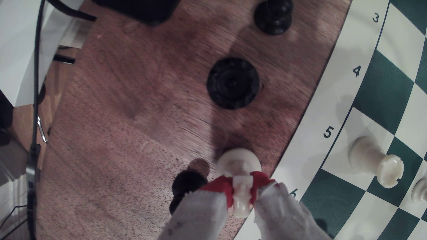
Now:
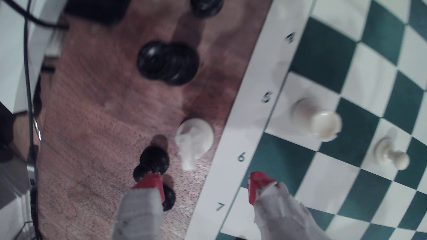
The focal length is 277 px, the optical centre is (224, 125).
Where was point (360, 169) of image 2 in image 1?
[398, 208]
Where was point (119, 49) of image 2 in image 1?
[161, 51]
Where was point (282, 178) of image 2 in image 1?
[330, 217]
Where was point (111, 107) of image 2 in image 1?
[143, 121]
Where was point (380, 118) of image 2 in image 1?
[423, 159]
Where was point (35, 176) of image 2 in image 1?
[34, 180]
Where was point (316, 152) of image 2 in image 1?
[365, 191]
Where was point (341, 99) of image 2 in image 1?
[394, 139]
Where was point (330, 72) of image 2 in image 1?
[389, 111]
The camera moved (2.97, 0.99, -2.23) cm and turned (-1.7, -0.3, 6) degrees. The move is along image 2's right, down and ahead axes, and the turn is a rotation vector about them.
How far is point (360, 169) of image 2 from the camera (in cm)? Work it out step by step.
In image 1: (398, 208)
Lens distortion: too large to triangulate
Estimated depth ~ 16.3 cm
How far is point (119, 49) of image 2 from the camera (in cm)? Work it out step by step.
In image 1: (161, 51)
Lens distortion: too large to triangulate
Estimated depth ~ 15.1 cm
